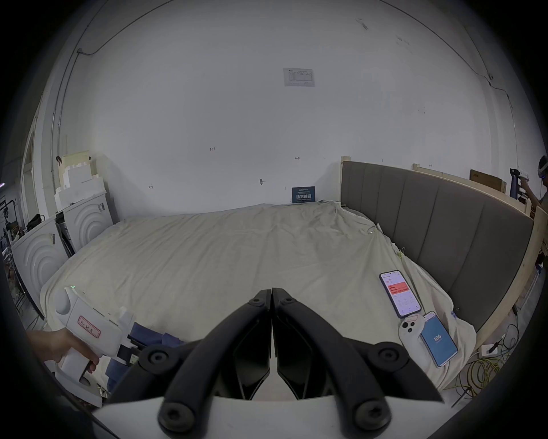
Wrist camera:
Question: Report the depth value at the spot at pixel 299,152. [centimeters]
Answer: about 109.4 cm

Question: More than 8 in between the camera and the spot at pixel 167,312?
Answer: yes

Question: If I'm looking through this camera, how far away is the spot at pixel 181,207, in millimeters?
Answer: about 1214 mm

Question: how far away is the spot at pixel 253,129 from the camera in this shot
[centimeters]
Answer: about 102.5 cm

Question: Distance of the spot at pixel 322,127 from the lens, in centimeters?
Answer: about 102.4 cm

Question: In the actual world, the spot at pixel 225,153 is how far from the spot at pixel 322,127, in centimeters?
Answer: about 73.2 cm

